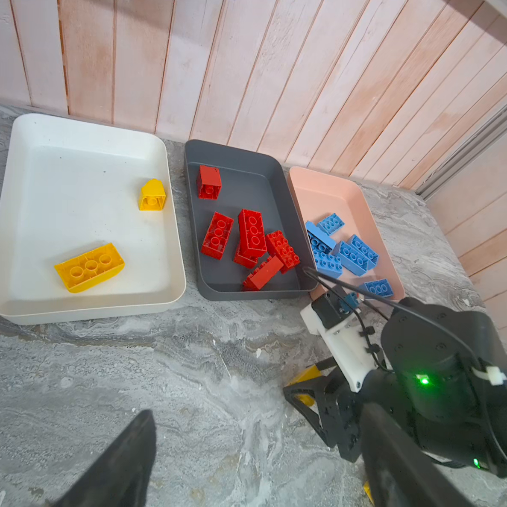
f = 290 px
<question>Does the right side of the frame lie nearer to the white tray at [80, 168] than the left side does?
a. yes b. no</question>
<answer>b. no</answer>
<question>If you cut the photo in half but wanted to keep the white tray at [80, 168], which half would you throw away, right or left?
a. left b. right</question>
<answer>b. right</answer>
